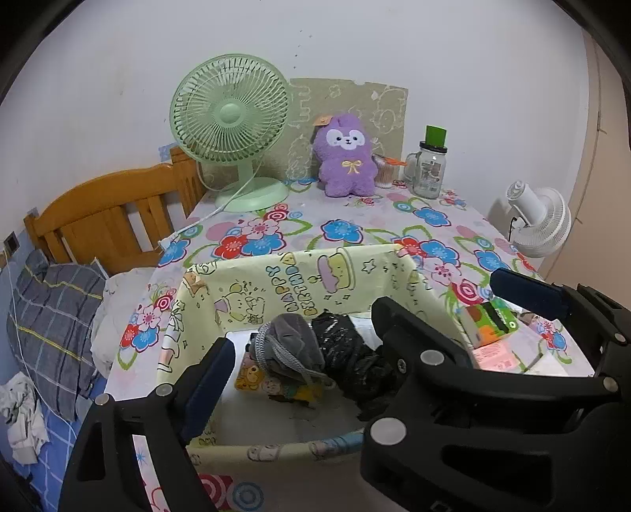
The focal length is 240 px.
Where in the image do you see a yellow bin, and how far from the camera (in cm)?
(300,276), 21.3 cm

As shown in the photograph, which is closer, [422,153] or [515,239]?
[422,153]

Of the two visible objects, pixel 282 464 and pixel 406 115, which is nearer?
pixel 282 464

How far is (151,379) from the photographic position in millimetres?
200

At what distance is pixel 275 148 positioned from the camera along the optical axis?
0.57m

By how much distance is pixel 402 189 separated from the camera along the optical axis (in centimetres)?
58.8

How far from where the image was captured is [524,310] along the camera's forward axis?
248mm

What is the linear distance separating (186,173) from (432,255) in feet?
1.97

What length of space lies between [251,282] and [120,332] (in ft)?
1.10

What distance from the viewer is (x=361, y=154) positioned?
1.638 ft

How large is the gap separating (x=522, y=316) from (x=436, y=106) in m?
0.61

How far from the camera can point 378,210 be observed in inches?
19.12

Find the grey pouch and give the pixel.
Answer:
[288, 347]

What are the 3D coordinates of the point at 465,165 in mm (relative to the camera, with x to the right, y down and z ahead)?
(488, -363, 635)

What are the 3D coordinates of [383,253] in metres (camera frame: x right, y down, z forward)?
(0.060, -0.019, 0.214)

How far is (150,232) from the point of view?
2.058 ft

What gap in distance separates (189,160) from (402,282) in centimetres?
58.5

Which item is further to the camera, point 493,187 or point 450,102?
point 493,187

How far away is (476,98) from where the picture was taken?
476mm
